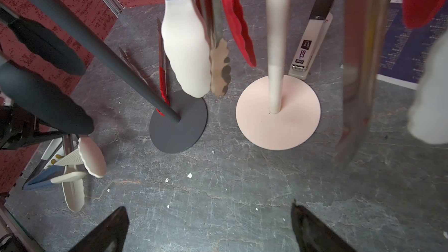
Compute the distance along the gripper's forward axis from the finger tips to the blue book at (x=407, y=45).
23 cm.
how far left or right do the fingers have to go to be in line with the blue book at (x=407, y=45)
Right: 31 cm.
What's the image-vertical offset of the blue book at (x=407, y=45) from the gripper's line in the wrist camera?
Up: 7 cm.
